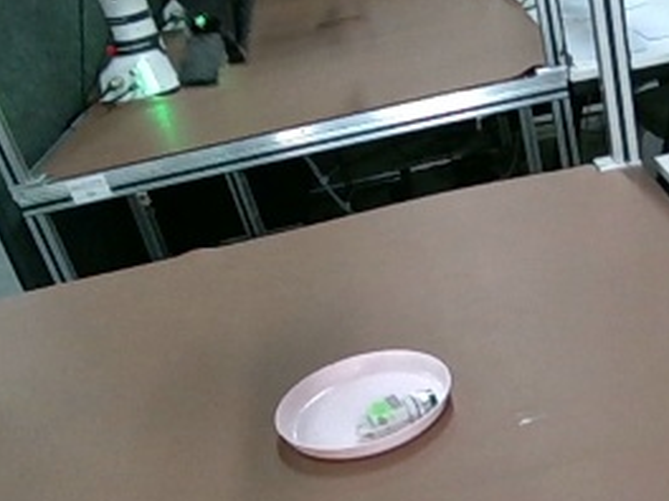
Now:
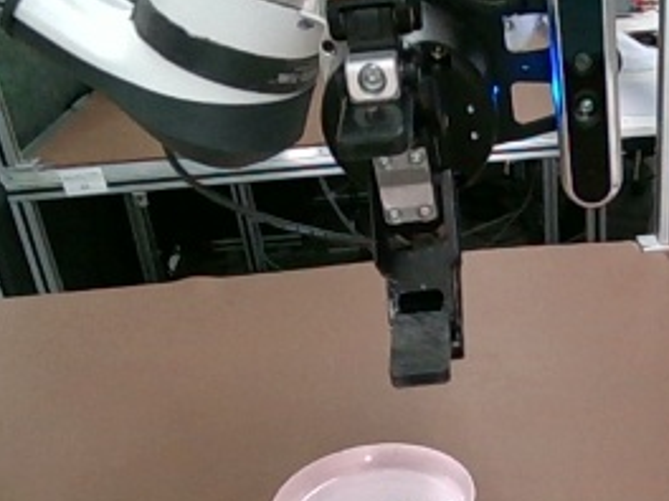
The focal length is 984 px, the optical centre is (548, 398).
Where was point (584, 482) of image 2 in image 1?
[547, 361]
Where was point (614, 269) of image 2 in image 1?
[574, 189]
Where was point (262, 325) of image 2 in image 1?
[259, 280]
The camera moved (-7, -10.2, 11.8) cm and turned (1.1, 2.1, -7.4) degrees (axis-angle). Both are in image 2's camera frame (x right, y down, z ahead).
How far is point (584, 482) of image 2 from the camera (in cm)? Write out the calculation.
Match in image 1: (547, 361)
Lens distortion: small
With the camera's turn undone = (547, 361) rotated by (-1.1, -2.1, 7.4) degrees = (515, 378)
Disparity in y = 378 − 482 = -104 px
Pixels from centre = 378 − 398 = -20 px
Depth = (focal length × move down − pixels from centre × move ahead) / disparity = (984 × (-10.2) − (-20) × 11.8) / (-104) = (-10036.8 − (-236)) / (-104) = -9800.8 / (-104) = 94.2 cm
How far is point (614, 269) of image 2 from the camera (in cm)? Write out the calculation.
Match in image 1: (574, 189)
Lens distortion: small
With the camera's turn undone = (574, 189) rotated by (-1.1, -2.1, 7.4) degrees = (563, 212)
Disparity in y = 212 − 269 = -57 px
Pixels from centre = 212 − 398 = -186 px
Depth = (focal length × move down − pixels from centre × move ahead) / disparity = (984 × (-10.2) − (-186) × 11.8) / (-57) = (-10036.8 − (-2194.8)) / (-57) = -7842 / (-57) = 137.6 cm
